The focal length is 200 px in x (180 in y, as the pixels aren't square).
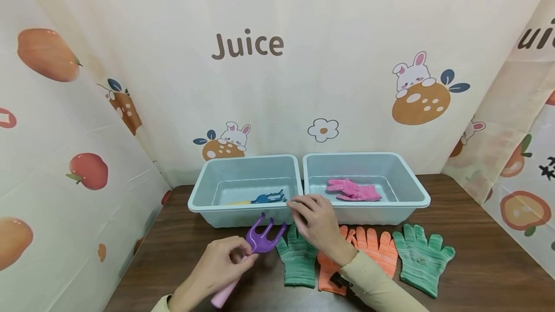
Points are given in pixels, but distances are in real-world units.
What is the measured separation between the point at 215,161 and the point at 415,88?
0.601m

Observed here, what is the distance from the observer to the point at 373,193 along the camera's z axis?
0.639 meters

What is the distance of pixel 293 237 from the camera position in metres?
0.551

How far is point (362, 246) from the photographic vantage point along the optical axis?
52.0 centimetres

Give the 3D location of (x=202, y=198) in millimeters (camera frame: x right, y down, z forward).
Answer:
(-209, 130, 562)

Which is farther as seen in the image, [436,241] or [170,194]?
[170,194]

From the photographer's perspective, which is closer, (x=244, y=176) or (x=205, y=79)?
(x=205, y=79)

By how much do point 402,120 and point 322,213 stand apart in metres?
0.381

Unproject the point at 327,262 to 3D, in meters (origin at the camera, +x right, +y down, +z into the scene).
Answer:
(0.123, 0.288, 0.493)

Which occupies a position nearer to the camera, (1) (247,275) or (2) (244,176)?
(1) (247,275)

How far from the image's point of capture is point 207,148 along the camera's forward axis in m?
0.617

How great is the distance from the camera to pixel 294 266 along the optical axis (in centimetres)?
48.9

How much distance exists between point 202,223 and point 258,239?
0.261 metres

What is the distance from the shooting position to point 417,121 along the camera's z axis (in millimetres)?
566

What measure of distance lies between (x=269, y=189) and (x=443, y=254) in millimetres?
501

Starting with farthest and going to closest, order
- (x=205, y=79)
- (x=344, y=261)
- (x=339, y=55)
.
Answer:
(x=205, y=79), (x=339, y=55), (x=344, y=261)

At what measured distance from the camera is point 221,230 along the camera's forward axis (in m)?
0.600

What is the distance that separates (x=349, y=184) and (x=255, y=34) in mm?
542

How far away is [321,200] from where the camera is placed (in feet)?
1.508

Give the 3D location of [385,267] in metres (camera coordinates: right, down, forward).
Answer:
(0.253, 0.291, 0.473)

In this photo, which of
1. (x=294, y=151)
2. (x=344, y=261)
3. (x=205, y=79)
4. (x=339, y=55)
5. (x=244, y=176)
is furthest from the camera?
(x=244, y=176)

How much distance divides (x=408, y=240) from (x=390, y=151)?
0.277 metres

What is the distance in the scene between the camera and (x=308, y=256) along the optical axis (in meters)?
0.505
